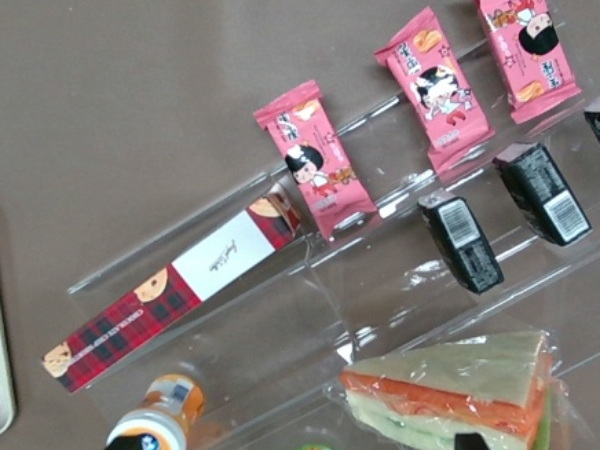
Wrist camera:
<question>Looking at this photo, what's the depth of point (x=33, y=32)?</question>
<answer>approx. 52.3 centimetres</answer>
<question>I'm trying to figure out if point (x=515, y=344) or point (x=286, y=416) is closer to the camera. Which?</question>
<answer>point (x=515, y=344)</answer>
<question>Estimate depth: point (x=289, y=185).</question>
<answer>approx. 50.6 centimetres</answer>
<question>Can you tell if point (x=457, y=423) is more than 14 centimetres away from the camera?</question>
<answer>yes</answer>
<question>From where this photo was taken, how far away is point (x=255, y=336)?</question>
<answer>approx. 54.1 centimetres</answer>
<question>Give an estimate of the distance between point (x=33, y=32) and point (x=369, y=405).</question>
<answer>approx. 45.6 centimetres</answer>
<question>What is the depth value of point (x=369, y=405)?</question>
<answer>approx. 36.1 centimetres</answer>
